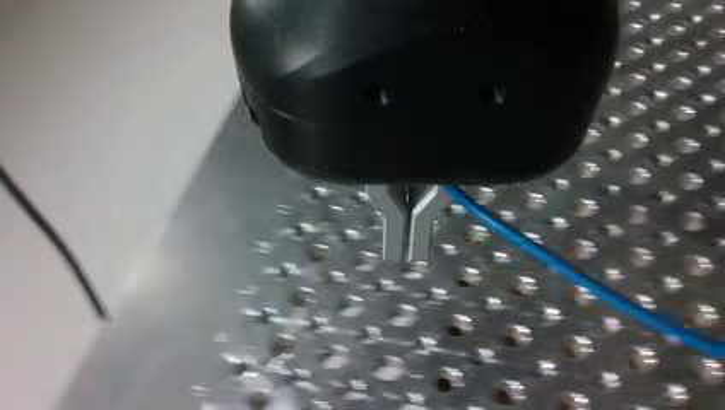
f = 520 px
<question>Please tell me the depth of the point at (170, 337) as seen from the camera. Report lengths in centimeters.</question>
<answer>around 19.6 cm</answer>
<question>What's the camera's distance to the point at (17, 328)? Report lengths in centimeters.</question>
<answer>around 20.9 cm</answer>
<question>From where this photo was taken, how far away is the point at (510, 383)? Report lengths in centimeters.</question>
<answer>around 17.4 cm</answer>
